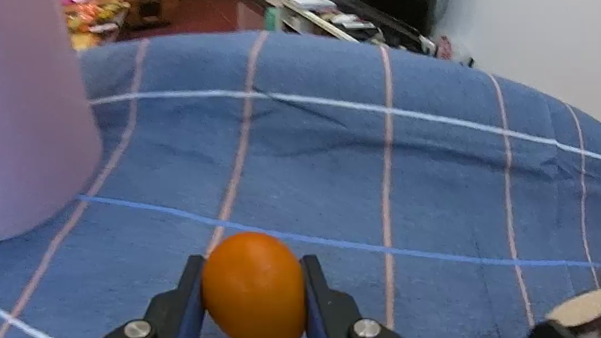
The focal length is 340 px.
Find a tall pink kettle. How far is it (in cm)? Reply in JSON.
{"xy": [20, 137], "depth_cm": 15.0}
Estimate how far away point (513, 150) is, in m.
0.18
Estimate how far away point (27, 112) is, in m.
0.15
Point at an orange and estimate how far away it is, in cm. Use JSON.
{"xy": [251, 281], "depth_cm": 9.6}
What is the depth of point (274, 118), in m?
0.21
